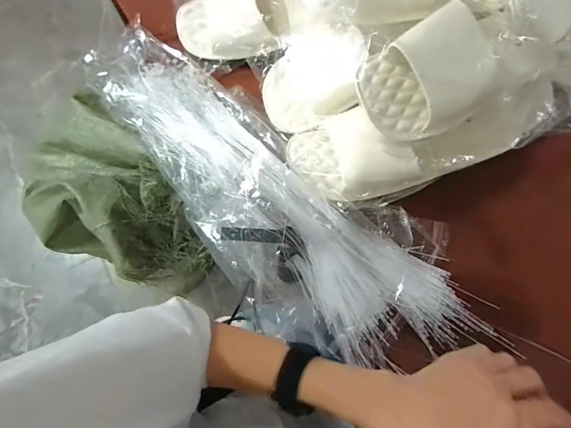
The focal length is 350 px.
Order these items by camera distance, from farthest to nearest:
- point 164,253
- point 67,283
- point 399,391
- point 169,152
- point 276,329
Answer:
point 67,283 > point 164,253 > point 169,152 > point 276,329 > point 399,391

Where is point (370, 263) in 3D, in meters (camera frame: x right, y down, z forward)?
(0.094, 0.054, 0.376)

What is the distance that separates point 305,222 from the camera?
38.7cm

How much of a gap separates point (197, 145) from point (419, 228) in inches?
11.25

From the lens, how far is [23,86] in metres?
1.445

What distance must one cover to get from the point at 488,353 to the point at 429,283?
0.095 metres

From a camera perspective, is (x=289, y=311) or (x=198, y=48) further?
(x=198, y=48)

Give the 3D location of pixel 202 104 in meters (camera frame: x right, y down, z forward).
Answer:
(-0.103, -0.138, 0.443)

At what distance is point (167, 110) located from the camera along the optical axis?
43.7cm

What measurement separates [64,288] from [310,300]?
119.4 cm

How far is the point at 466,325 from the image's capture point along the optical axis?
14.52 inches

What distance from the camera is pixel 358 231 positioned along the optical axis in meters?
0.387

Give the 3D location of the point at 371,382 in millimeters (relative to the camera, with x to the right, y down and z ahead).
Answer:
(70, 136, 279)

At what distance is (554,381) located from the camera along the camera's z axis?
1.897 feet

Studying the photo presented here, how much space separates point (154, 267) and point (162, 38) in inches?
20.81

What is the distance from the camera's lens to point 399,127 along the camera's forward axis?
0.367 meters

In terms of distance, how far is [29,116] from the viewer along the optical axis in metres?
1.492

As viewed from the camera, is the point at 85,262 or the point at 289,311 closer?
the point at 289,311

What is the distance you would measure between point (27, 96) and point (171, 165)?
4.639 ft

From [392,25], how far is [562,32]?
0.222m

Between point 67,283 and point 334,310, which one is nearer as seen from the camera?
point 334,310

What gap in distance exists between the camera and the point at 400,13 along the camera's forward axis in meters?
0.379

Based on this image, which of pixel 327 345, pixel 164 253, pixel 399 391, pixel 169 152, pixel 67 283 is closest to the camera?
pixel 399 391
